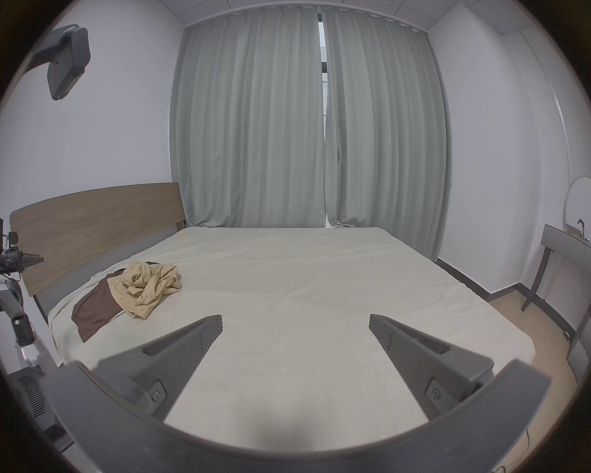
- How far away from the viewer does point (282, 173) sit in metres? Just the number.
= 1.35
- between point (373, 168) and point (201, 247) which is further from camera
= point (373, 168)
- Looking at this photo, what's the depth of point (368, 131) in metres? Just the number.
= 1.15
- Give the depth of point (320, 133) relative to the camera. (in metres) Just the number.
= 1.21
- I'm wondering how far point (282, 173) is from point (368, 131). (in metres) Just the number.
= 0.85
